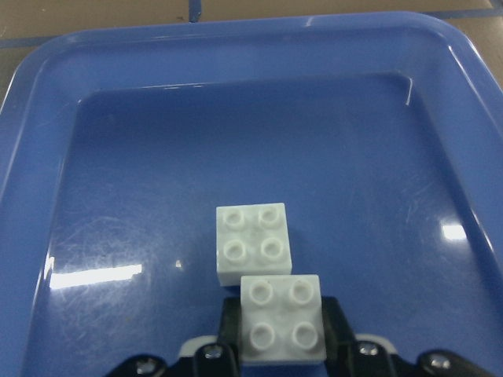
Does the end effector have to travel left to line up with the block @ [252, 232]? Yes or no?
yes
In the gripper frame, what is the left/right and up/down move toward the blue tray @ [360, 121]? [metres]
0.053m right and 0.091m up
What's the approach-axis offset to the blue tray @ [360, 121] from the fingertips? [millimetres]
73mm
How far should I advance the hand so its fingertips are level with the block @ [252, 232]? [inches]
0.2in
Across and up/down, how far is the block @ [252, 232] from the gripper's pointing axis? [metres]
0.012m left and 0.038m up
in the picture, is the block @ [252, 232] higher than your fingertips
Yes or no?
yes
